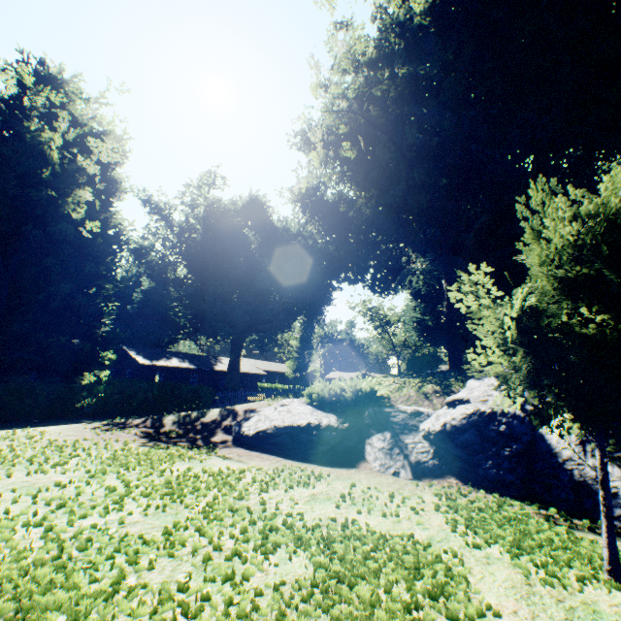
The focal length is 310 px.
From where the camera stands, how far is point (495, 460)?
6668 mm

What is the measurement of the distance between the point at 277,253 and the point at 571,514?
113 feet

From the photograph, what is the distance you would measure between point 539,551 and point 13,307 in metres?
26.1

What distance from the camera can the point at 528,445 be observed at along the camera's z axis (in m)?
6.62

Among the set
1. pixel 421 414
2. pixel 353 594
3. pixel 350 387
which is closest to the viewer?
pixel 353 594

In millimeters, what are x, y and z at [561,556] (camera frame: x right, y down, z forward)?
(3307, 3243, 4094)

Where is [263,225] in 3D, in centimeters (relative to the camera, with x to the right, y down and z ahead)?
(-540, -974, 3562)

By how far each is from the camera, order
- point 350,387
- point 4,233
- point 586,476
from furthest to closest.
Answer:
point 4,233
point 350,387
point 586,476

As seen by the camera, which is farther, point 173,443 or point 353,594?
point 173,443

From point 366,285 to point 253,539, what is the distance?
27102 mm

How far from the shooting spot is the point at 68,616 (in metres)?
2.54

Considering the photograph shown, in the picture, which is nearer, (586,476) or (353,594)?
(353,594)

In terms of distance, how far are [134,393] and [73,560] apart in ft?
63.6

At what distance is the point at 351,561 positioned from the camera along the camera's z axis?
3635mm

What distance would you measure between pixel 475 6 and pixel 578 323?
938 inches

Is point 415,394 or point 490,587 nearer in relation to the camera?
point 490,587

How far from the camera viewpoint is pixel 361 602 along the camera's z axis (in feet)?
9.63

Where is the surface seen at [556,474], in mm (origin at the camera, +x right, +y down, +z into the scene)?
(4834, 3232, 6102)

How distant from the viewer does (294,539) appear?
4004 millimetres

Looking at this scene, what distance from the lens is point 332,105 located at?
29906 mm

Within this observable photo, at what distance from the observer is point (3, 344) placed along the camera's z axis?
60.6ft

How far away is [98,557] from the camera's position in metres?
3.26

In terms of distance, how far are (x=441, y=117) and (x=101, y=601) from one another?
25.0 meters
